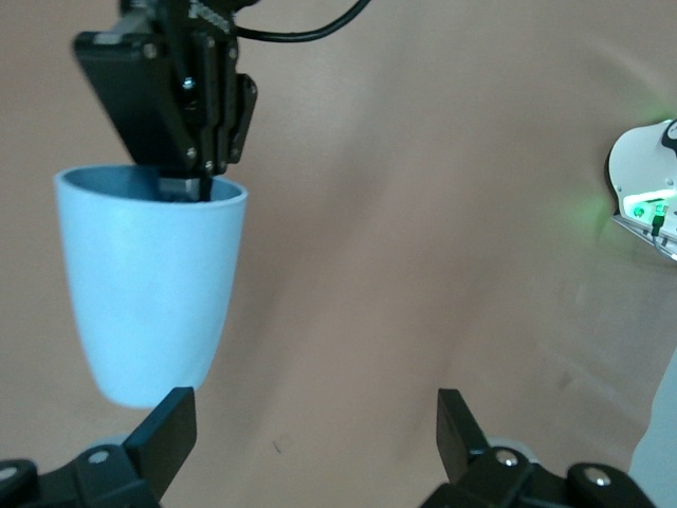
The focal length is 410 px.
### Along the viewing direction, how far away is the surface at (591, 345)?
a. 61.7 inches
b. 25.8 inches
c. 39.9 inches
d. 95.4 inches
b

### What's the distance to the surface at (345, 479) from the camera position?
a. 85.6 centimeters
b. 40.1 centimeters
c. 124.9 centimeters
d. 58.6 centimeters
d

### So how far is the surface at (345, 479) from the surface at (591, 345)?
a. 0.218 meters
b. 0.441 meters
b

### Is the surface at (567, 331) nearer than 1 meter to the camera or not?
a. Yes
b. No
a

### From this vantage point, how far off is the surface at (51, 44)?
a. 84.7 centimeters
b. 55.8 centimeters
b

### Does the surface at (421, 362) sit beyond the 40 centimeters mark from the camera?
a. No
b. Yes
b

